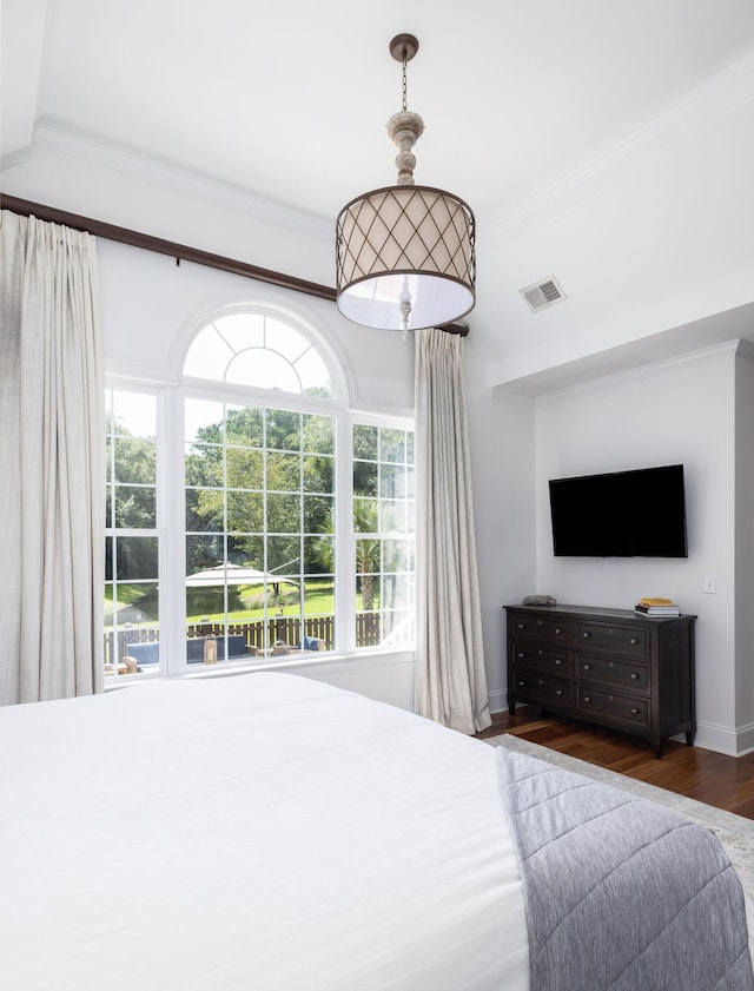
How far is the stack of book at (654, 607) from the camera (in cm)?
393.2
